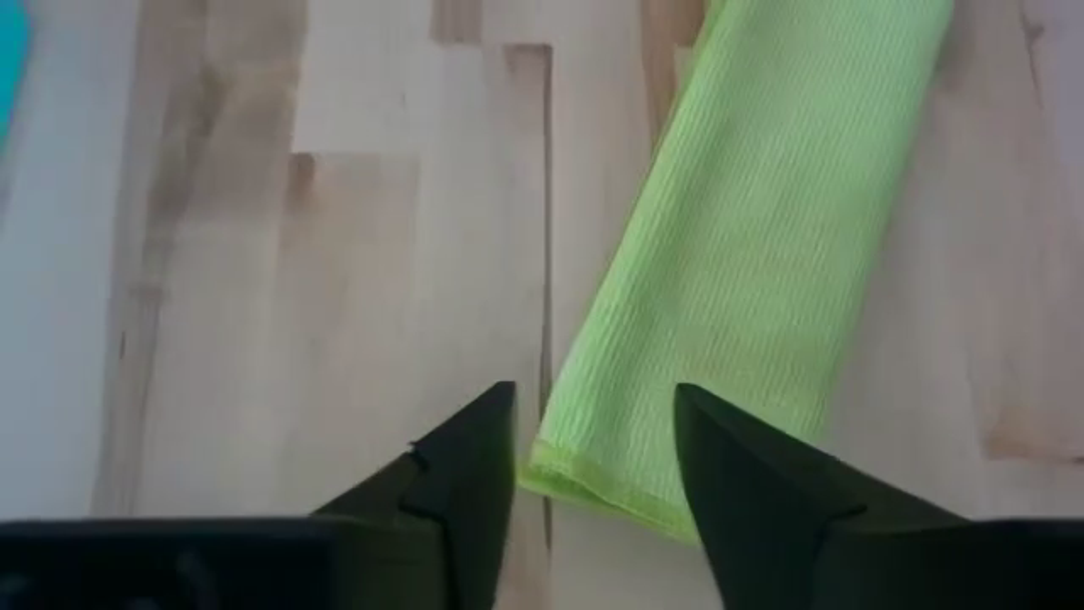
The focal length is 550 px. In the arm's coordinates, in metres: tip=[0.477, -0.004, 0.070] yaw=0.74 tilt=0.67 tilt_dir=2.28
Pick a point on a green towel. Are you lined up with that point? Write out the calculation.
Green towel: at (729, 302)
Where the gripper would land if lowered straight down: (583, 426)
Gap right in the image ≈ 0.044 m
Gap up in the image ≈ 0.037 m
Image right, in the arm's axes = (cos(yaw), sin(yaw)) = (cos(0.74), sin(0.74)) = (0.738, 0.674)
Image up, in the arm's axes = (-sin(yaw), cos(yaw)) = (-0.674, 0.738)
Move = gap right * image right + gap up * image up = 0.044 * (0.738, 0.674) + 0.037 * (-0.674, 0.738) = (0.008, 0.057) m
New position = tip + move = (0.477, -0.004) + (0.008, 0.057) = (0.485, 0.053) m
Distance to move = sqrt(0.008^2 + 0.057^2) = 0.058 m
Lined up (within 0.02 m)? 0.058 >= 0.02, so no
